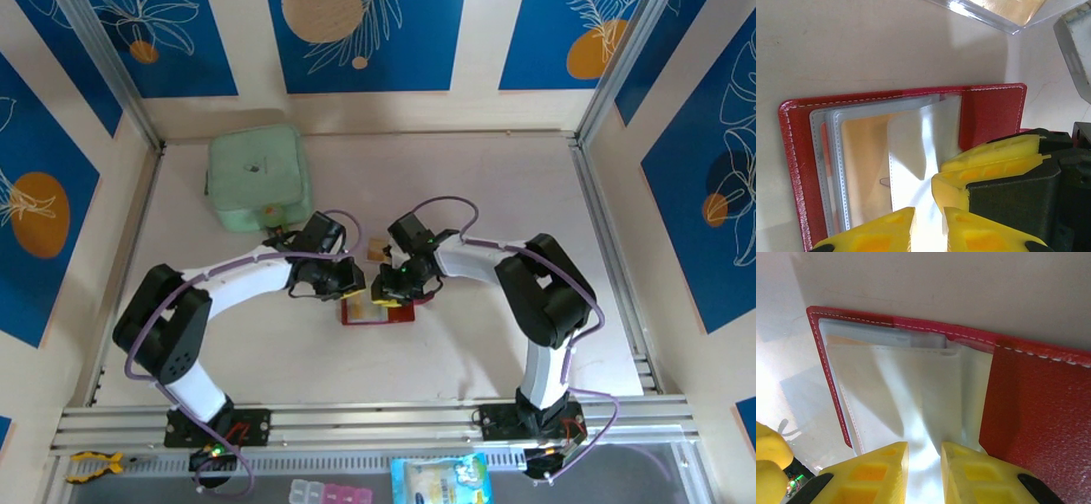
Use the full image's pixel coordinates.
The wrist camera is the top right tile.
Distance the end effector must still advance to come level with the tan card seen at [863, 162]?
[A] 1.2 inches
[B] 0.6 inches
A

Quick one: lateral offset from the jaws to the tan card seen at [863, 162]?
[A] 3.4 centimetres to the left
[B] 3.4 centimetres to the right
A

